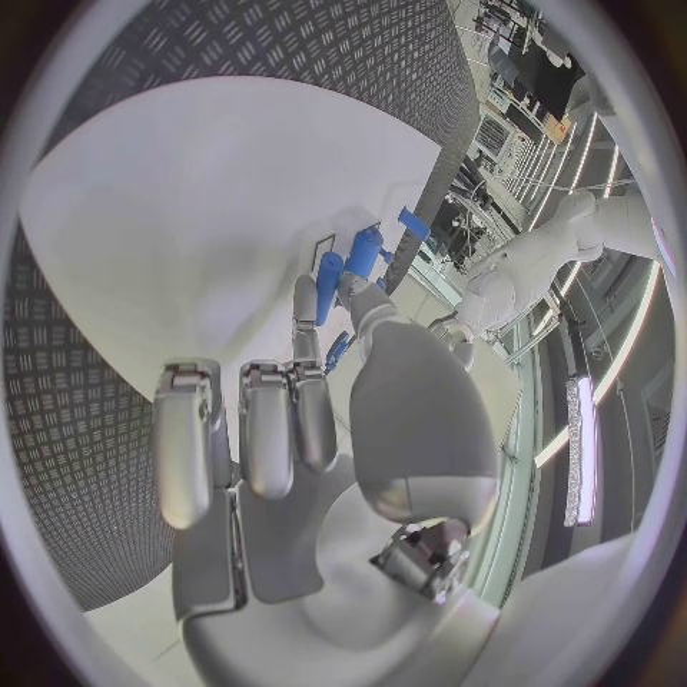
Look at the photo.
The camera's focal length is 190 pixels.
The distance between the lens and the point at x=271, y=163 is 6.7 cm.
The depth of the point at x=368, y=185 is 13.6 cm.
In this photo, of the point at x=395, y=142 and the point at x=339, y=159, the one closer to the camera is the point at x=339, y=159.
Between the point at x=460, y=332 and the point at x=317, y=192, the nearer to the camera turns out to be the point at x=317, y=192.
